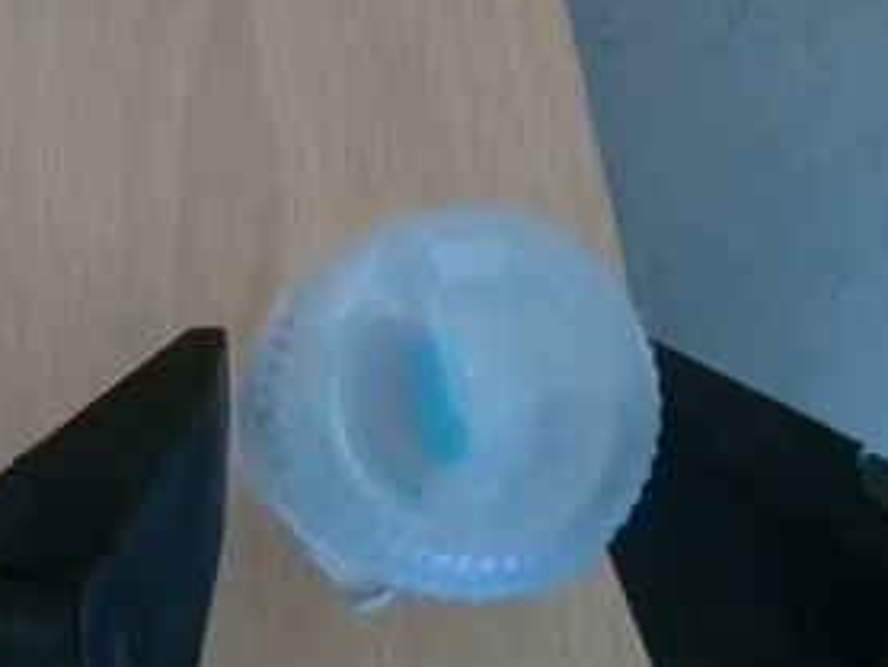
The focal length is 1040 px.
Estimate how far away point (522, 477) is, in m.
0.082
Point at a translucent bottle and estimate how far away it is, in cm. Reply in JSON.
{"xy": [451, 387], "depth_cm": 8.2}
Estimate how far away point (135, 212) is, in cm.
14.1
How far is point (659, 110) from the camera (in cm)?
122.4
